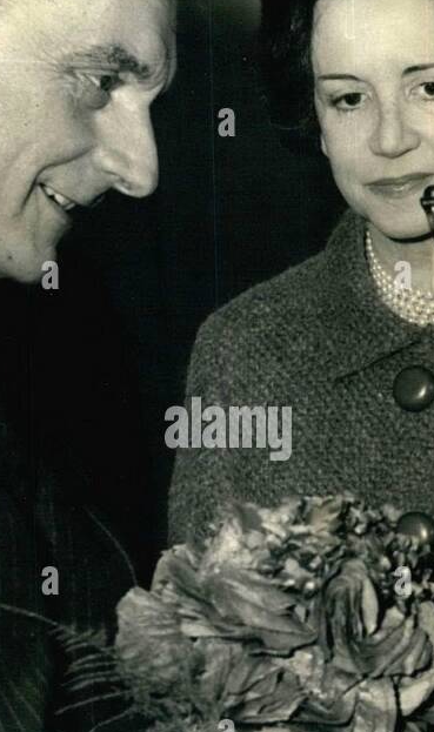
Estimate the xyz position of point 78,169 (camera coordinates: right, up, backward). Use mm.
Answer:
(-208, 293, -2484)

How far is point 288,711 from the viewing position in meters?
2.08

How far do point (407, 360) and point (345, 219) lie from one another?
0.24m

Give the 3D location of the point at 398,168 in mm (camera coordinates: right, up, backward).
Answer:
(268, 291, -2449)

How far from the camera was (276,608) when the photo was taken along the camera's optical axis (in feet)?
6.74

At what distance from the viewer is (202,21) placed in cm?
251

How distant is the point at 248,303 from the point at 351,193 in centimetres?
23

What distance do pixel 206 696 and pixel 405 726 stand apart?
28 cm

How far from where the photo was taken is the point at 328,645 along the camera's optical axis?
6.75 feet

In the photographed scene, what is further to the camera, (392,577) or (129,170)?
(129,170)

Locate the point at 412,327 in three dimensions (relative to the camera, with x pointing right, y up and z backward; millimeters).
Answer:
(297, 59, -2497)

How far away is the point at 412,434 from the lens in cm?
248

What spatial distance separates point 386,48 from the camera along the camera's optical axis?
2443 millimetres

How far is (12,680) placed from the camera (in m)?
2.23

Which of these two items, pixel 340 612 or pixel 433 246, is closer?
pixel 340 612

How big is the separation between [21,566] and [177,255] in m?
0.56

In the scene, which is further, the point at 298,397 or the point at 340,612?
the point at 298,397

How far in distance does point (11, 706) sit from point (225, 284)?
739mm

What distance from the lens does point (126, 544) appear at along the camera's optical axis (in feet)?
8.13

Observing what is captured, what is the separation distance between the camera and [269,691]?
208 centimetres

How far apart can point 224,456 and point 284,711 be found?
527 mm
